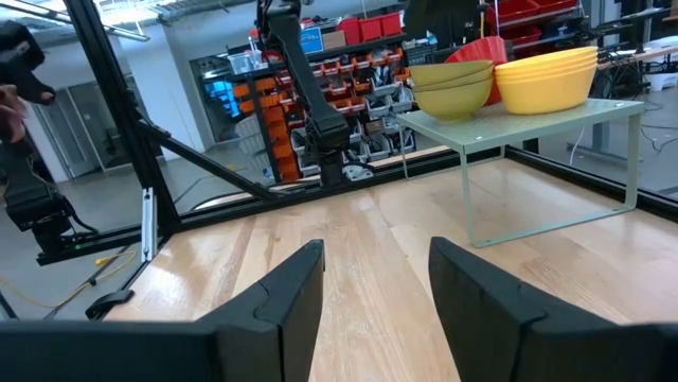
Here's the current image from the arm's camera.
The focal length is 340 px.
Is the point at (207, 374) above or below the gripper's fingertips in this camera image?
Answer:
below
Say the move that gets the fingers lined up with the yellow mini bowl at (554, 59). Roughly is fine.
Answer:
right 24 cm and up 6 cm
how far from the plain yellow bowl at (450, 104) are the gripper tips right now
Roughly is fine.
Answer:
42 cm
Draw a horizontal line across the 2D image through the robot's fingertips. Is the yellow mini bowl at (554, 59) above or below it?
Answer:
above
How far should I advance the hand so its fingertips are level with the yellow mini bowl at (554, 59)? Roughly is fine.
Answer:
33 cm
